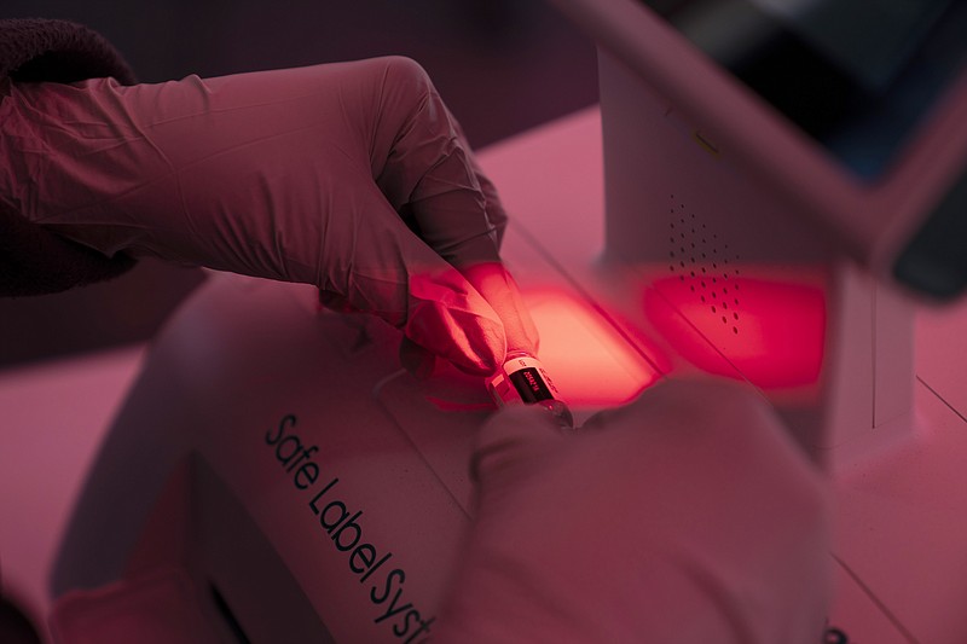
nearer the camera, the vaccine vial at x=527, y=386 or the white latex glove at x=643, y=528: The white latex glove.
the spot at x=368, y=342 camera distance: 51.0 cm.
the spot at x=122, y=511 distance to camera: 52.5 cm.
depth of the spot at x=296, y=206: 46.4 cm.
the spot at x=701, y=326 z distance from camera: 48.0 cm.
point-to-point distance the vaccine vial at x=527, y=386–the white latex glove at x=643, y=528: 9.1 cm.
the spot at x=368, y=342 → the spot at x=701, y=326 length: 10.9 cm.
